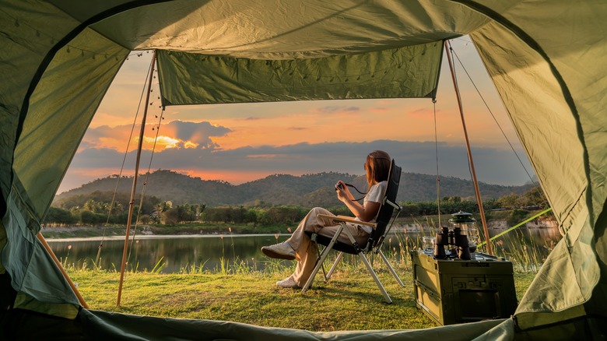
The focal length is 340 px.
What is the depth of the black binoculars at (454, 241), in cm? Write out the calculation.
Edge pixels: (433, 252), (470, 252)
Real size ≈ 21.5 cm
Apparent size = 470 - 433 = 37 px
Depth = focal length * real size / apparent size = 340 * 21.5 / 37 = 197.6 cm
